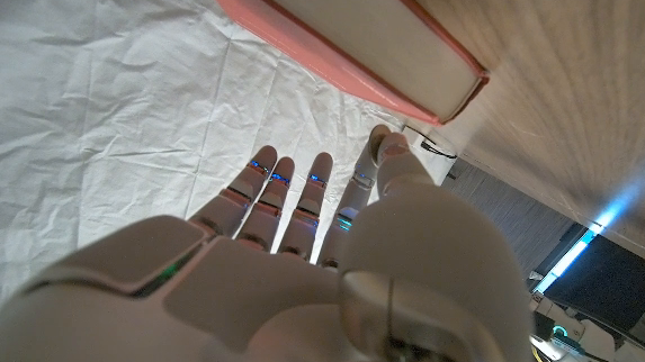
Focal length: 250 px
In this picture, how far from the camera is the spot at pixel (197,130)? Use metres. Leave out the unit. 0.587
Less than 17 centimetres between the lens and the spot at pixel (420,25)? Yes.
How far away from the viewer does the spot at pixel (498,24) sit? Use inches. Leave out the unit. 4.1
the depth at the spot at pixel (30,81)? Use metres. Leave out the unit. 0.436
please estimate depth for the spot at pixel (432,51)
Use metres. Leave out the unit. 0.136
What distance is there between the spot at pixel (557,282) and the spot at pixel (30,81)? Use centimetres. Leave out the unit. 221.2
